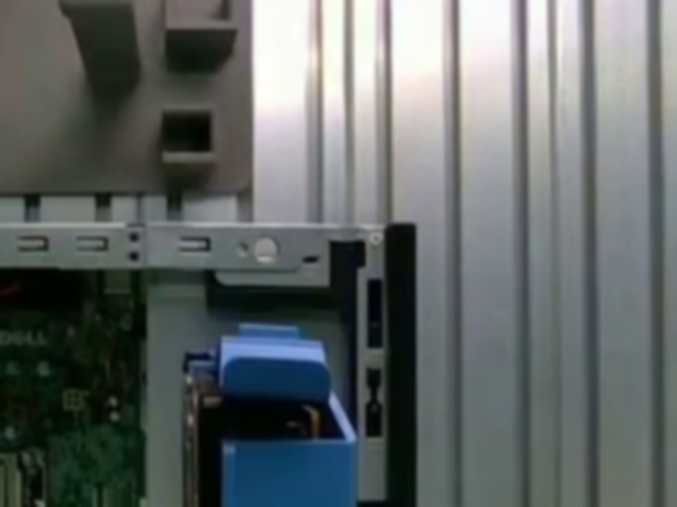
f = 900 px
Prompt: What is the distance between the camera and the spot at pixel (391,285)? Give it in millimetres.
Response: 343mm

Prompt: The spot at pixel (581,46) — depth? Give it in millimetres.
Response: 550mm

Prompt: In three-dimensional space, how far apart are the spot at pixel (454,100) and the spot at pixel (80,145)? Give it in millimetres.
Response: 215mm

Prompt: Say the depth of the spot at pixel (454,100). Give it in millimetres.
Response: 534mm

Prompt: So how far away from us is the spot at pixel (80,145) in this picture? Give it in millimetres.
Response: 485mm

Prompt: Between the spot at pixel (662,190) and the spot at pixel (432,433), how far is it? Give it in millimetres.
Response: 195mm

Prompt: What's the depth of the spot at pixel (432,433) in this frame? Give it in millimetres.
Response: 514mm

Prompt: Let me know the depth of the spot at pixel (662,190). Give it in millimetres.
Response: 551mm

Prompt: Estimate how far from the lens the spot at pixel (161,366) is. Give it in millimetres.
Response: 336mm

